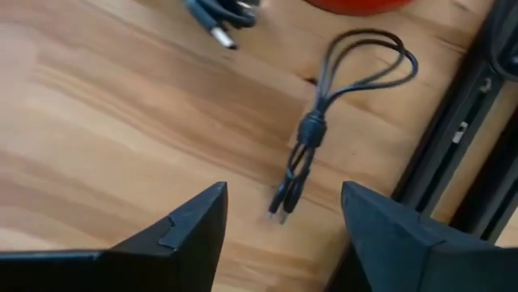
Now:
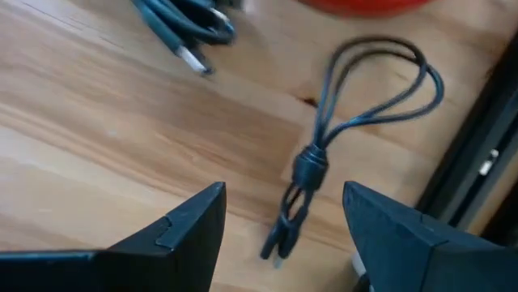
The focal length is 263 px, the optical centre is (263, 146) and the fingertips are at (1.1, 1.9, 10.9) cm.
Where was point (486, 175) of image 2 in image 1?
[459, 142]
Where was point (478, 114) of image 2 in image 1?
[451, 94]
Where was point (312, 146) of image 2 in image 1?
[314, 111]
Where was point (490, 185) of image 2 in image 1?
[463, 150]
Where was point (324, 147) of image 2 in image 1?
[324, 111]
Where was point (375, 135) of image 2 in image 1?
[367, 111]
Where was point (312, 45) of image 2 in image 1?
[314, 35]
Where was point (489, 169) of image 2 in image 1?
[460, 137]
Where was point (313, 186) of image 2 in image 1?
[315, 142]
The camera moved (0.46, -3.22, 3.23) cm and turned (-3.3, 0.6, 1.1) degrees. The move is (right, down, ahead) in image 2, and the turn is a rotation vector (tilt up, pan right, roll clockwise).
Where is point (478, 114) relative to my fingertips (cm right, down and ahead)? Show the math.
Same point in image 1: (451, 94)
Lens distortion: small
With the camera's turn undone = (451, 94) rotated by (3.3, -0.6, -1.1) degrees = (448, 75)
Parallax in y = 75 - 114 = -39 px
Pixels from centre = 75 - 146 = -71 px
Depth = (focal length * move down - pixels from centre * move ahead) / parallax = (263 * (-3.22) - (-71) * 3.23) / (-39) = (-846.86 - (-229.33)) / (-39) = -617.53 / (-39) = 15.8 cm
Right of the camera ~ 13.1 cm
Down from the camera ~ -2.0 cm
From the fingertips = (right, down, depth) - fingertips = (13.1, -2.0, 15.8) - (1.1, 1.9, 10.9) = (12.0, -3.9, 4.9) cm
Between the fingers? no
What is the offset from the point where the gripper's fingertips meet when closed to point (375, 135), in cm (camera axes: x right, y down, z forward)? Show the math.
Same point in image 1: (367, 111)
Lens distortion: small
With the camera's turn undone = (367, 111) rotated by (3.3, -0.6, -1.1) degrees = (364, 94)
Parallax in y = 94 - 135 = -41 px
Pixels from centre = 94 - 146 = -52 px
Depth = (focal length * move down - pixels from centre * move ahead) / parallax = (263 * (-3.22) - (-52) * 3.23) / (-41) = (-846.86 - (-167.96)) / (-41) = -678.9 / (-41) = 16.6 cm
Right of the camera = (x - centre x) * depth / focal length = (375 - 263) * 16.6 / 263 = 7.1 cm
Down from the camera = (y - centre y) * depth / focal length = (135 - 146) * 16.6 / 263 = -0.7 cm
From the fingertips = (right, down, depth) - fingertips = (7.1, -0.7, 16.6) - (1.1, 1.9, 10.9) = (6.0, -2.6, 5.7) cm
Between the fingers? no
